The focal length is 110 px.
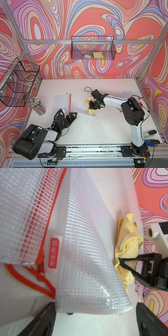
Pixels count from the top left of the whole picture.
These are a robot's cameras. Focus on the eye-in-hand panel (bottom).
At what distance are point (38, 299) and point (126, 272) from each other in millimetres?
179

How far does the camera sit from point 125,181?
0.332 m

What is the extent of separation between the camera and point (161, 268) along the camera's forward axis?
0.189 meters

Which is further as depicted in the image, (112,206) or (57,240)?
(112,206)

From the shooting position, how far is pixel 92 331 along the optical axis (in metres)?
0.157

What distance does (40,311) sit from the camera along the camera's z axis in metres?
0.092

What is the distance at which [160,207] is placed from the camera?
1.985ft

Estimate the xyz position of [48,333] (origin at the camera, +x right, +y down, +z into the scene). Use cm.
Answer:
(-2.7, 6.0, 8.9)

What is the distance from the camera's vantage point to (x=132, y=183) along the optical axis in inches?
17.12

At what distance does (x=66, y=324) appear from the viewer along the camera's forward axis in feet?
0.379

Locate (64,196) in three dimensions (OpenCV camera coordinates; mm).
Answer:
(-20, -54, 111)

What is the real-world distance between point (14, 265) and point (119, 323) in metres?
0.278

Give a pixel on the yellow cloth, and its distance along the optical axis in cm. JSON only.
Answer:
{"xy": [128, 240], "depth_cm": 20.3}

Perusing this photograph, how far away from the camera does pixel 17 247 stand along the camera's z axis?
0.078 meters

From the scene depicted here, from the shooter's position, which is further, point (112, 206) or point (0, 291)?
point (112, 206)

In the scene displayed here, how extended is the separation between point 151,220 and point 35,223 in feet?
2.768

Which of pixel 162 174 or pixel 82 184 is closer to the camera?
pixel 82 184

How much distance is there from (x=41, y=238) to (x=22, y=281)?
33mm
